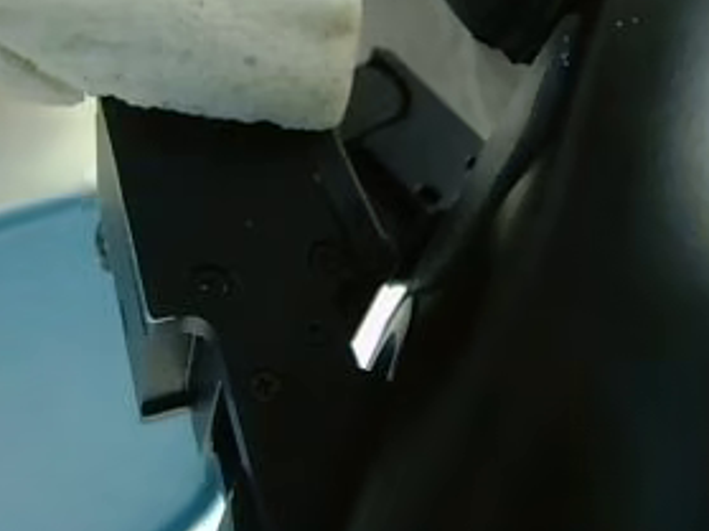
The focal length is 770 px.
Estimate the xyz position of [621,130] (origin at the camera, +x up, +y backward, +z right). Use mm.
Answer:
(11, -62, 22)

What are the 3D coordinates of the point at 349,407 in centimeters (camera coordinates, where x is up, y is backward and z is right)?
(-1.3, -7.5, 0.0)

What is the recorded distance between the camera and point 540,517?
0.055 meters

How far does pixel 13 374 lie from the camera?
330 mm

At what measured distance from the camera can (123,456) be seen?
37.4 centimetres

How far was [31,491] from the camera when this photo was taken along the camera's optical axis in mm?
333

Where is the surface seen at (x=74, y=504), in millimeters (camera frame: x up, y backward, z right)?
(-100, -350, -119)

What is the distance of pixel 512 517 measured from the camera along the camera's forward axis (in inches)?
2.19

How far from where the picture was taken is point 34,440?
1.103 ft

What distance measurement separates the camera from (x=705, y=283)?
0.059m

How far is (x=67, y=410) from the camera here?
351mm

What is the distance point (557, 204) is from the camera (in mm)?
60
